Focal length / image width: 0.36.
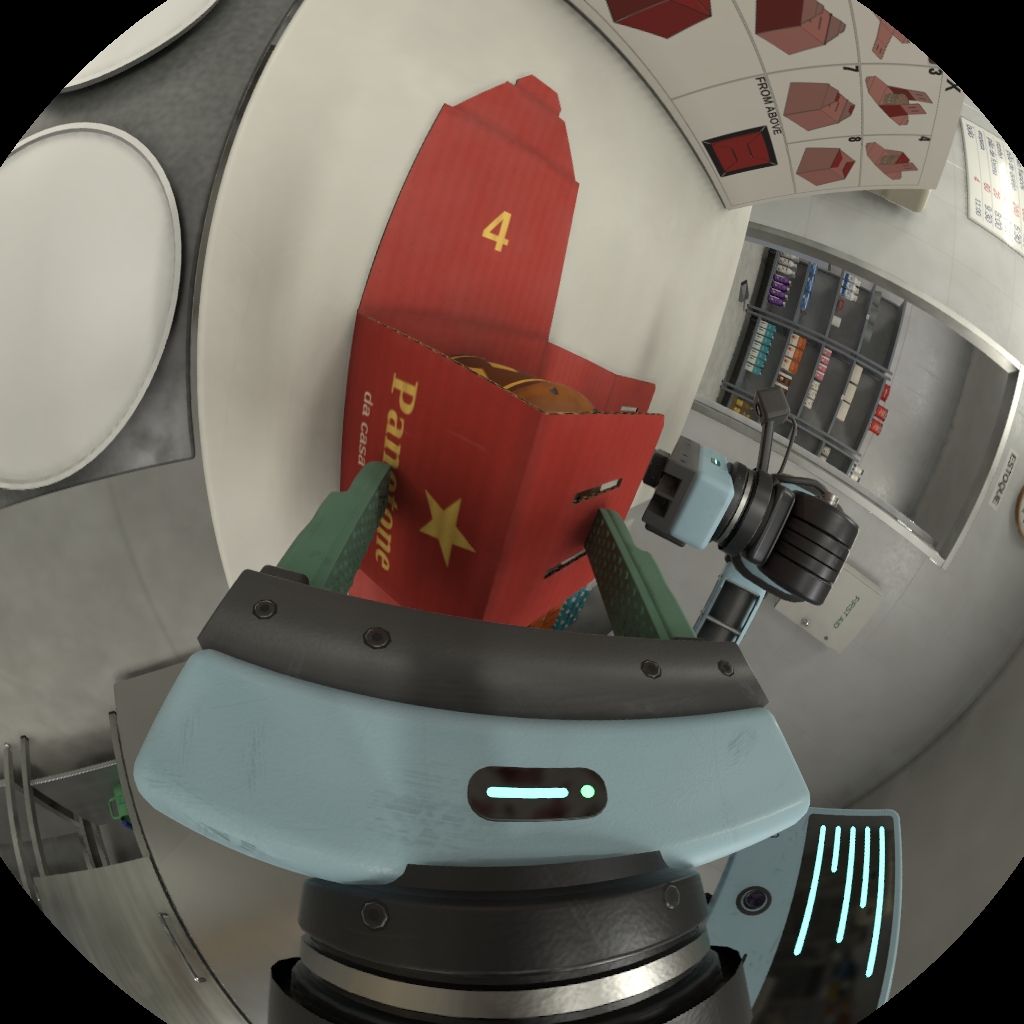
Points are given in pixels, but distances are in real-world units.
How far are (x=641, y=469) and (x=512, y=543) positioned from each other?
93 mm

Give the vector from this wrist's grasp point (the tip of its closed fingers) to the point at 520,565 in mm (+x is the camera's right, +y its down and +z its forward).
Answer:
(11, 21, -24)

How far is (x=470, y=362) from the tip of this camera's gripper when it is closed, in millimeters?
76

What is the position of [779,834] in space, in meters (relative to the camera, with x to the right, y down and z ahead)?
(0.307, 0.370, 0.229)

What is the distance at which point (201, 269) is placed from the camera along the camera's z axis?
497mm

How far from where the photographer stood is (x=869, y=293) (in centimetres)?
230.1

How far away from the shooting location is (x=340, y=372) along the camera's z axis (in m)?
0.15

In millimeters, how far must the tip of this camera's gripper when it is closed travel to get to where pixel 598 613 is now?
2414

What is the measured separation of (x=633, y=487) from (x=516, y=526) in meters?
0.09

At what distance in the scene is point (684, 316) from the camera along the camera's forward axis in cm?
35.4

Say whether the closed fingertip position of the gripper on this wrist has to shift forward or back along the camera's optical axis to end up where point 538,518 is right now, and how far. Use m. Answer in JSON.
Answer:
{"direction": "back", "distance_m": 0.032}

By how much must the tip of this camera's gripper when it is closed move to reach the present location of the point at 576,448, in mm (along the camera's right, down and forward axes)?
(28, -18, -37)

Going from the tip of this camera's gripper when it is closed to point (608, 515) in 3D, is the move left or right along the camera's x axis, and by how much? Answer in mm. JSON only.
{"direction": "right", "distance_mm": 48}

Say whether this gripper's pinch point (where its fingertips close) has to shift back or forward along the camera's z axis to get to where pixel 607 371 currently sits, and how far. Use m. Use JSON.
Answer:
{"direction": "forward", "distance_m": 0.145}

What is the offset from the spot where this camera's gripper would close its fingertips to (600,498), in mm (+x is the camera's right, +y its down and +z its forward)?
(45, -3, 0)

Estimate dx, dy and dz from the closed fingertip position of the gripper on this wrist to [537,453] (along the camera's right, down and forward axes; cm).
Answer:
(1.5, -1.4, -5.2)

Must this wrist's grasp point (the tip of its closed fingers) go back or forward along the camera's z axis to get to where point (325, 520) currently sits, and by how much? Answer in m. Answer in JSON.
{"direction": "back", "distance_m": 0.054}

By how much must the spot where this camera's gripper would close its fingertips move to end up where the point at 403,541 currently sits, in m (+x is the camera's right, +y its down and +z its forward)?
(-0.037, 0.014, -0.003)

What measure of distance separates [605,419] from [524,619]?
0.09m

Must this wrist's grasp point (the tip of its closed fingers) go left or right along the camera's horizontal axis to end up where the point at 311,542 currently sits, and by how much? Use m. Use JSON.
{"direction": "left", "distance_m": 0.045}
